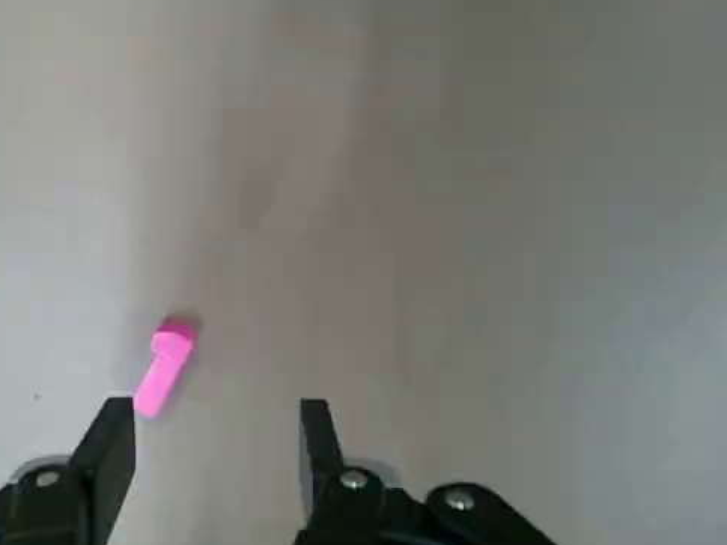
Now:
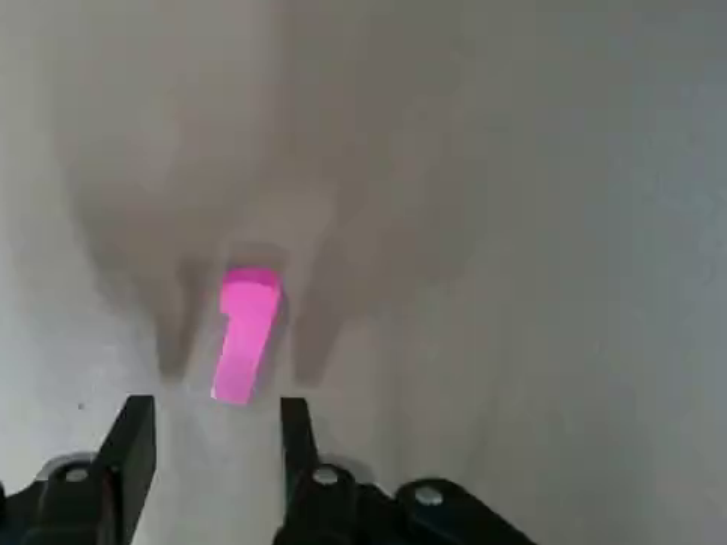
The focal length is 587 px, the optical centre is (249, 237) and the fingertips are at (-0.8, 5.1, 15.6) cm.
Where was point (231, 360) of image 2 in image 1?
[150, 385]
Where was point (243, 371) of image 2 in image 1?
[155, 397]
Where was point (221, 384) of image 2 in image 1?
[140, 404]
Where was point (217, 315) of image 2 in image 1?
[147, 353]
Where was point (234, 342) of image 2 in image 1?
[154, 372]
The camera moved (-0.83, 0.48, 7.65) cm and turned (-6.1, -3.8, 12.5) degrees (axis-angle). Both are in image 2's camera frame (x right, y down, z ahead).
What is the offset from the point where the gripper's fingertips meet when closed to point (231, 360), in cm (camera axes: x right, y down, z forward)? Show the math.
Same point in image 1: (150, 385)
Lens distortion: small
Without the rotation = (150, 385) rotated by (6.1, 3.8, -12.5) degrees = (218, 333)
Disparity in y = 333 − 360 = -27 px
Pixels from centre = 333 − 237 = 96 px
Depth = (focal length × move down − pixels from centre × move ahead) / disparity = (587 × 0.48 − 96 × 7.65) / (-27) = (281.76 − 734.4) / (-27) = -452.64 / (-27) = 16.8 cm
Right of the camera = (x − centre x) × depth / focal length = (231 − 249) × 16.8 / 587 = -0.5 cm
Down from the camera = (y − centre y) × depth / focal length = (360 − 237) × 16.8 / 587 = 3.5 cm
Offset = (right, down, depth) − fingertips = (-0.5, 3.5, 16.8) − (-0.8, 5.1, 15.6) = (0.3, -1.6, 1.2) cm
Between the fingers? maybe
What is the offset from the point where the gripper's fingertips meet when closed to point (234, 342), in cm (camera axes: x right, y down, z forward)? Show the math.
Same point in image 1: (154, 372)
Lens distortion: small
Without the rotation = (154, 372) rotated by (6.1, 3.8, -12.5) degrees = (219, 320)
Disparity in y = 320 − 342 = -22 px
Pixels from centre = 320 − 237 = 83 px
Depth = (focal length × move down − pixels from centre × move ahead) / disparity = (587 × 0.48 − 83 × 7.65) / (-22) = (281.76 − 634.95) / (-22) = -353.19 / (-22) = 16.1 cm
Right of the camera = (x − centre x) × depth / focal length = (234 − 249) × 16.1 / 587 = -0.4 cm
Down from the camera = (y − centre y) × depth / focal length = (342 − 237) × 16.1 / 587 = 2.9 cm
Offset = (right, down, depth) − fingertips = (-0.4, 2.9, 16.1) − (-0.8, 5.1, 15.6) = (0.4, -2.2, 0.5) cm
Between the fingers? no
